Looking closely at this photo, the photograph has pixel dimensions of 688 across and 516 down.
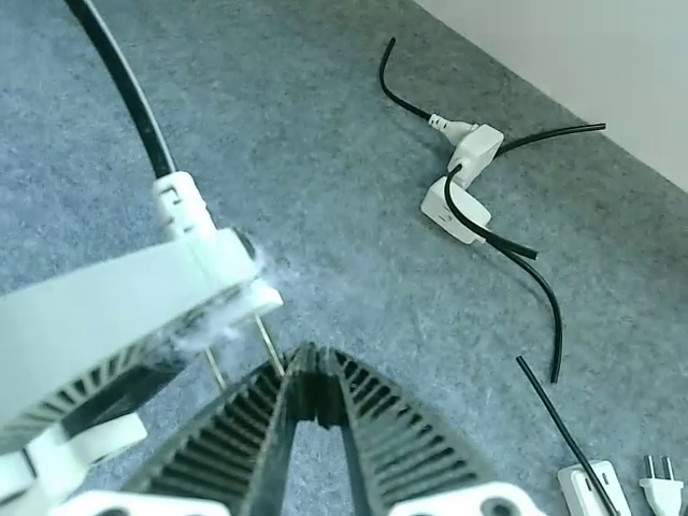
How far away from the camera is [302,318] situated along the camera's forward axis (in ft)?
1.114

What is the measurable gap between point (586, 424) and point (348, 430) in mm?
297

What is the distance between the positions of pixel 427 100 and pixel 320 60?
102mm

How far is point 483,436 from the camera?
323mm

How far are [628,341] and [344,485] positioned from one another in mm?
231

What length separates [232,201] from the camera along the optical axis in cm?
36.9

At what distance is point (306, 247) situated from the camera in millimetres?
361

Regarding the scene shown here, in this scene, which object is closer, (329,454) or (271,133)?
(329,454)

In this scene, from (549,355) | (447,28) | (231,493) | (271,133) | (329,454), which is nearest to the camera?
(231,493)

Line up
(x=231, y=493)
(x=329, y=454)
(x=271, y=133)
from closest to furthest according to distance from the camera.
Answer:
(x=231, y=493)
(x=329, y=454)
(x=271, y=133)

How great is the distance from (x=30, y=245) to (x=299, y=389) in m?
0.317

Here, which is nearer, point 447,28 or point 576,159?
point 576,159

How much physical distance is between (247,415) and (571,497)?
0.292m

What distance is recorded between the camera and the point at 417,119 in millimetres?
422

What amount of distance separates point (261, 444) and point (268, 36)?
1.399ft

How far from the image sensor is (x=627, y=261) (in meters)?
0.387

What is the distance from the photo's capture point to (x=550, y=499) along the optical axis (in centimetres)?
31.3

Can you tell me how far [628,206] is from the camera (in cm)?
40.9

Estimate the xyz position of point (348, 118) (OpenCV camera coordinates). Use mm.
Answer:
(-5, -119, 413)

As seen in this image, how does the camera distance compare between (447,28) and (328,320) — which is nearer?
(328,320)

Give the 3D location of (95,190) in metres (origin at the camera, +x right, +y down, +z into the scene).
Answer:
(-0.192, -0.050, 0.361)

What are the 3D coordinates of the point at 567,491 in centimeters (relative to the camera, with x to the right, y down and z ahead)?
(13.7, 15.0, 31.3)

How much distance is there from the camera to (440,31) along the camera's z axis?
0.469 meters
